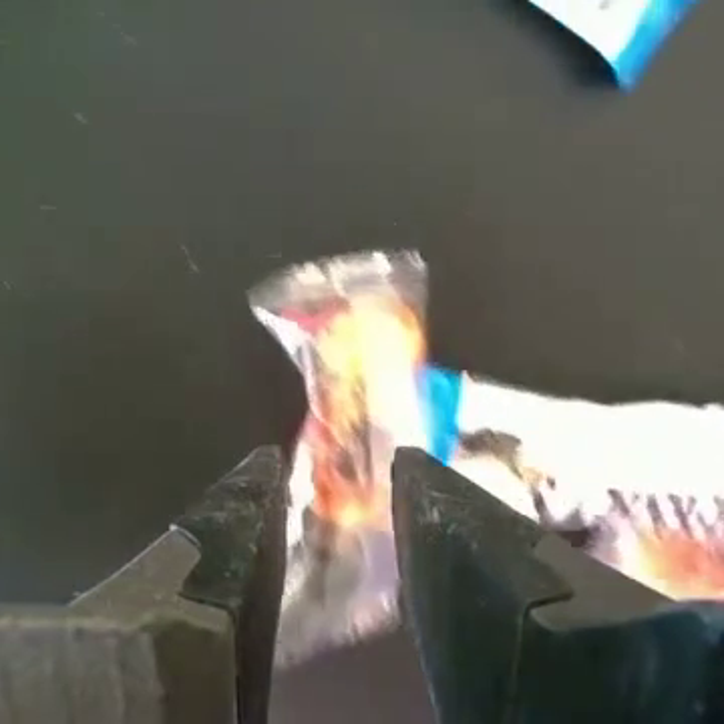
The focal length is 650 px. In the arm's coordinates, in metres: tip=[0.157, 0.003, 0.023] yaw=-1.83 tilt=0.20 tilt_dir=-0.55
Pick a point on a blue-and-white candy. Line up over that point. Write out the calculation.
Blue-and-white candy: pixel (622, 461)
Spot straight below the gripper: (328, 440)
Error right in the picture: about 0.065 m
Error up in the picture: about -0.007 m
Picture right, in the arm's axes = (cos(yaw), sin(yaw)) = (cos(-1.83), sin(-1.83)) = (-0.256, -0.967)
Picture up, in the arm's axes = (-sin(yaw), cos(yaw)) = (0.967, -0.256)
Move = error right * picture right + error up * picture up = 0.065 * (-0.256, -0.967) + (-0.007) * (0.967, -0.256) = (-0.023, -0.061) m
Target = tip + move = (0.157, 0.003) + (-0.023, -0.061) = (0.134, -0.058) m
Length of the move = sqrt((-0.023)^2 + (-0.061)^2) = 0.065 m
Lined up to begin with (within 0.02 m)? 0.065 >= 0.02, so no
